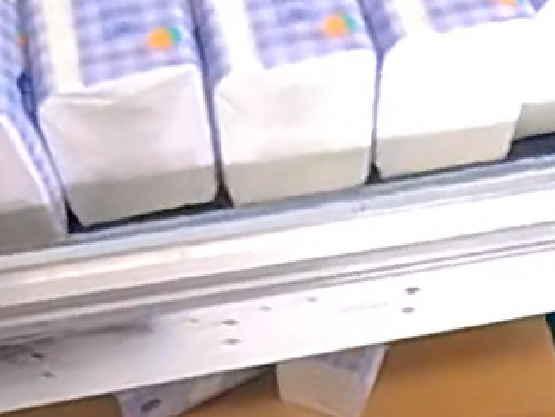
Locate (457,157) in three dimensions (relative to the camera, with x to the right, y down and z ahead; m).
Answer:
(0.079, -0.022, 0.427)

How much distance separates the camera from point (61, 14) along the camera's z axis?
360mm

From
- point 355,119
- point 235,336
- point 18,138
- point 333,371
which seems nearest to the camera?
point 18,138

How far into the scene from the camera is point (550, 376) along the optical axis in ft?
2.46

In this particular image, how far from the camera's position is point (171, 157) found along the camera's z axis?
382mm

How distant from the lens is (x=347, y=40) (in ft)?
1.15

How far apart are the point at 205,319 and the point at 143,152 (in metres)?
0.08

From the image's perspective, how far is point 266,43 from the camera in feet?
1.15

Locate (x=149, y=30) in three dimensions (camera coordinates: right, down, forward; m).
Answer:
(-0.047, -0.065, 0.353)

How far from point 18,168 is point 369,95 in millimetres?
134

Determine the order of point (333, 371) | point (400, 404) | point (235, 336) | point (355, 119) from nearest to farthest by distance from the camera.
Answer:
point (355, 119) → point (235, 336) → point (333, 371) → point (400, 404)

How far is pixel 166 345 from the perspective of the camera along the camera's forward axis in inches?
16.77

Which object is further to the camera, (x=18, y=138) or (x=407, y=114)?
(x=407, y=114)

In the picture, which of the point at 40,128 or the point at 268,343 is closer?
the point at 40,128

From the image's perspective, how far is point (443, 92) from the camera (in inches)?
15.32

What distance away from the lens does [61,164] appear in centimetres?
37.3

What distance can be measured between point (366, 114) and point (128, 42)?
97 millimetres

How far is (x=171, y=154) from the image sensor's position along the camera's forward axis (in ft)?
1.25

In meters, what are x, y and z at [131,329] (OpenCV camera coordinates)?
(-0.060, 0.050, 0.404)

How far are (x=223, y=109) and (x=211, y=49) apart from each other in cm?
2.3

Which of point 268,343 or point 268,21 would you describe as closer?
point 268,21

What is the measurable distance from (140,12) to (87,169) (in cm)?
6.6
